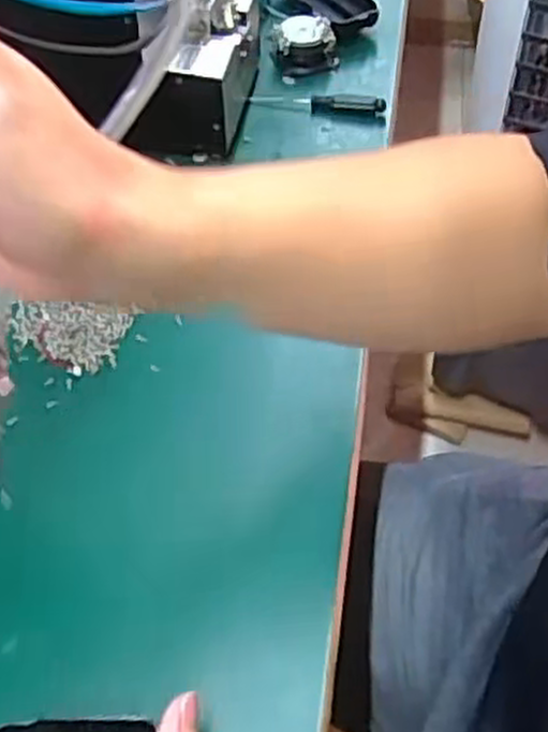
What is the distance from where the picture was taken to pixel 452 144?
0.377 metres

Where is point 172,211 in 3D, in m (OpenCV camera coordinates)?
(-0.034, -0.052, 0.277)

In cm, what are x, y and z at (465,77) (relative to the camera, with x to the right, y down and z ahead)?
(40.8, -61.2, 169.2)

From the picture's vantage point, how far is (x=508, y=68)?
757mm

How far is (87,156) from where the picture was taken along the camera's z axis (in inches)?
9.99

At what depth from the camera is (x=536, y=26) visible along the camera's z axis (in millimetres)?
716

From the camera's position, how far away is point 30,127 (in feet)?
0.764

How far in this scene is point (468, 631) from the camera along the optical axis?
56.8cm

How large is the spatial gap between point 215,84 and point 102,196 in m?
0.346

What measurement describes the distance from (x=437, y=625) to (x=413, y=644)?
0.019m

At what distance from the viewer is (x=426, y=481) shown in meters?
0.621

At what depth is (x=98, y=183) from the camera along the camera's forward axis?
0.256m

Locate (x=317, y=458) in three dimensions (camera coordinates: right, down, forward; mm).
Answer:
(31, 60, 602)

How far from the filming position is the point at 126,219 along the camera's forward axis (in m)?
0.264

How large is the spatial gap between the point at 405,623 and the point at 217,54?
1.332 feet
